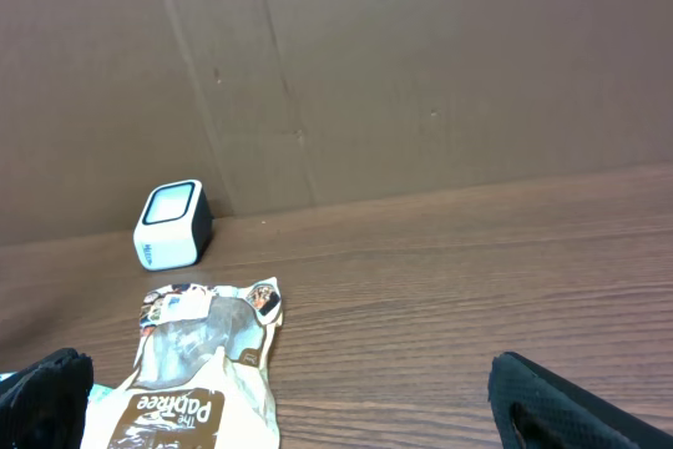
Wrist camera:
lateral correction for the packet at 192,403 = Left
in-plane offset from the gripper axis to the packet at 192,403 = Left 0.08 metres, then down 0.17 metres
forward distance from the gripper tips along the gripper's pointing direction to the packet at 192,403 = 0.14 metres
